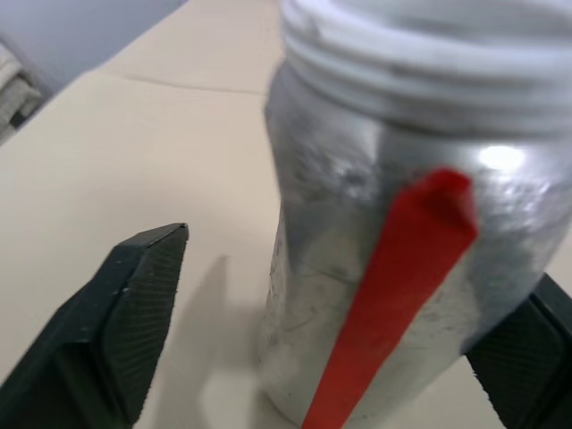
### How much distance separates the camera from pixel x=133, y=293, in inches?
The camera is 2.6 in from pixel x=133, y=293.

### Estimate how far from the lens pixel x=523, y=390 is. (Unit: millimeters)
I'd estimate 64 mm.

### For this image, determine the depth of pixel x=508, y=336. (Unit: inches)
I'd estimate 2.7 in.

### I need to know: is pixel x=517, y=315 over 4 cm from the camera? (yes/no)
yes

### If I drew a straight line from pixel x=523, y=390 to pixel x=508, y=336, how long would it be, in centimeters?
Around 1.0 cm, point to point.

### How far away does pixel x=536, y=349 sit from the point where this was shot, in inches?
2.4 in from the camera.

